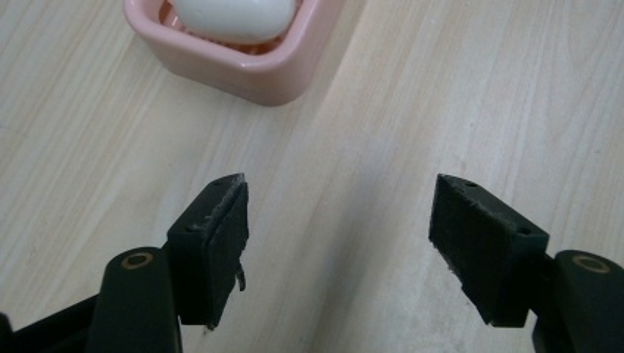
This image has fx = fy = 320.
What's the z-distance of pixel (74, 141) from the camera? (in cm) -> ~16.4 centimeters
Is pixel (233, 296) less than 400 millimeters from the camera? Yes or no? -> yes
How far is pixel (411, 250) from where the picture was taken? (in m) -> ~0.147 meters
